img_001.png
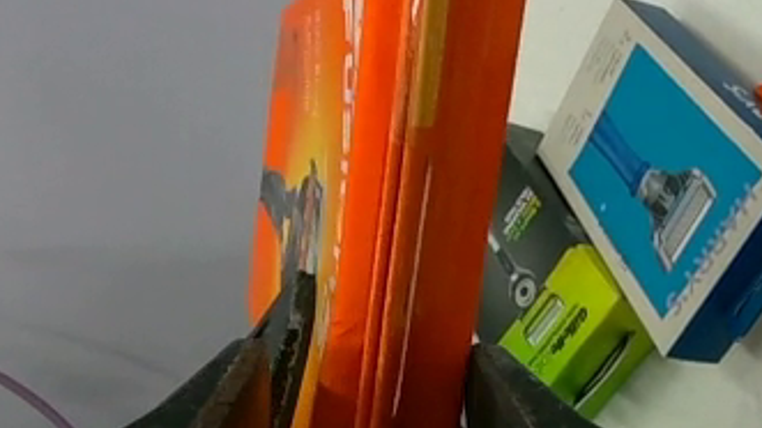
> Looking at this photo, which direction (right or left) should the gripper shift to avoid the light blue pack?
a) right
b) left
b)
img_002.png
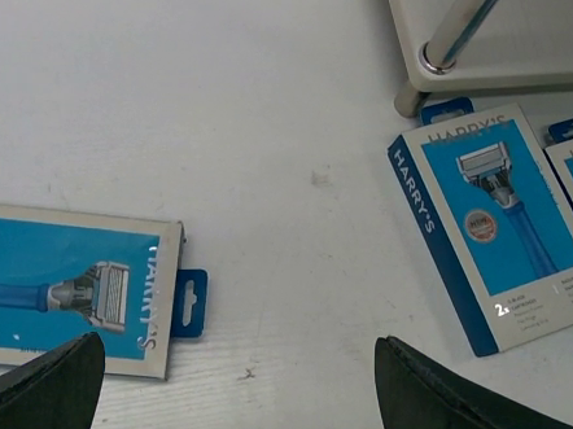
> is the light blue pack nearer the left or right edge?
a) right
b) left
a)
